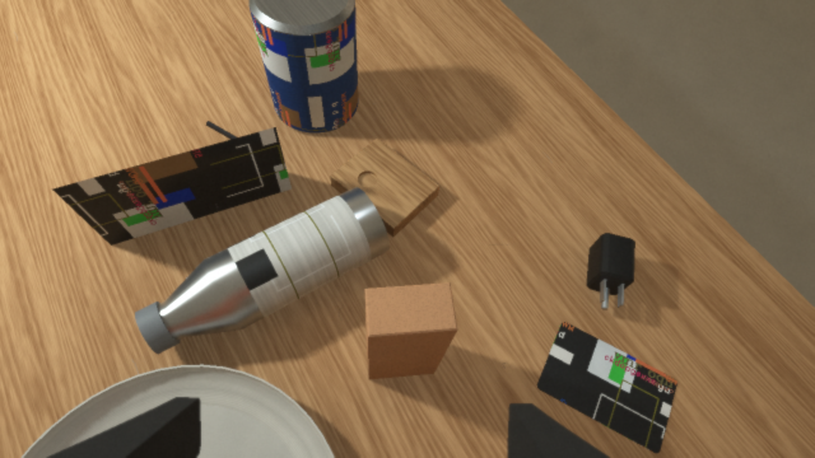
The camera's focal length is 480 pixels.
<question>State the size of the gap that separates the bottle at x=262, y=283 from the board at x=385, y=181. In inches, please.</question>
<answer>0.2</answer>
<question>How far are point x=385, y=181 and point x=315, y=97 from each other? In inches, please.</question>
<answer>3.3</answer>
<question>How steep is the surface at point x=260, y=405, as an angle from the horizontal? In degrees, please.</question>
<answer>27</answer>
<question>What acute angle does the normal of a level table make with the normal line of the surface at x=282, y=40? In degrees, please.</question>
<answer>90</answer>
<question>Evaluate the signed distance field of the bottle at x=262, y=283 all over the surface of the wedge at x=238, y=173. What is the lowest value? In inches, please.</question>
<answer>1.7</answer>
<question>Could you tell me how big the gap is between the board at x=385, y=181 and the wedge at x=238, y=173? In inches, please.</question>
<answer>1.2</answer>
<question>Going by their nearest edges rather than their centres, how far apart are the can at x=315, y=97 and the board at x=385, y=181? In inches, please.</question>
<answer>1.4</answer>
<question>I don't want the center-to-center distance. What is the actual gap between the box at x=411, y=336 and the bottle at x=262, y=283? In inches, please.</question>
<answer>1.7</answer>
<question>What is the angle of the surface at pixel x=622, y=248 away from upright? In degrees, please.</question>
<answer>90</answer>
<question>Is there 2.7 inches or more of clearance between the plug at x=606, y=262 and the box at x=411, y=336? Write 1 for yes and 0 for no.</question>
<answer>1</answer>
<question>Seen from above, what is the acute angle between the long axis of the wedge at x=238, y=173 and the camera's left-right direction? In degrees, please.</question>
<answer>24</answer>
